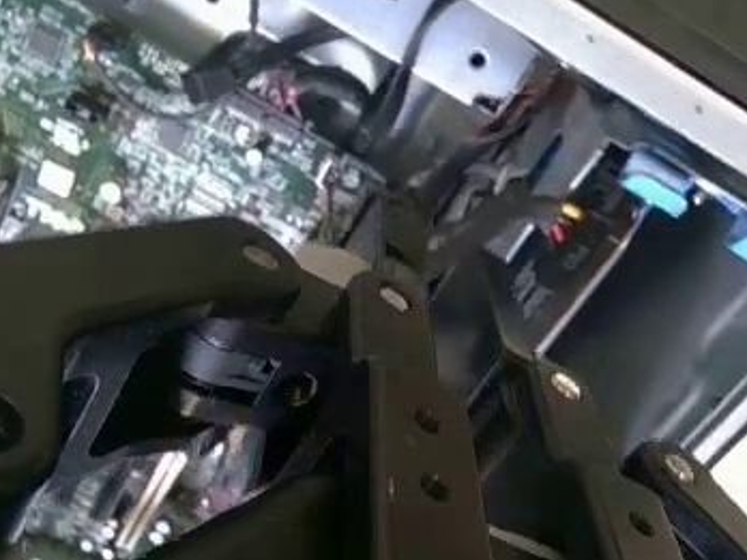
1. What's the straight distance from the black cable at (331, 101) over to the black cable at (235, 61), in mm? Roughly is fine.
It comes to 43 mm.
